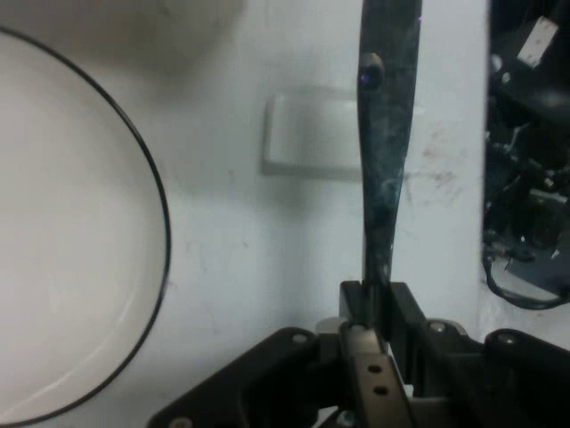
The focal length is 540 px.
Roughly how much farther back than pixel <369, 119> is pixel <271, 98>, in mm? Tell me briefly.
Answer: Estimated 92 mm.
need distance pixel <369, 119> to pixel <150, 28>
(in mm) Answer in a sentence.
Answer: It comes to 133 mm.
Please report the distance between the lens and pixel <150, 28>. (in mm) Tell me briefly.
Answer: Looks like 245 mm.
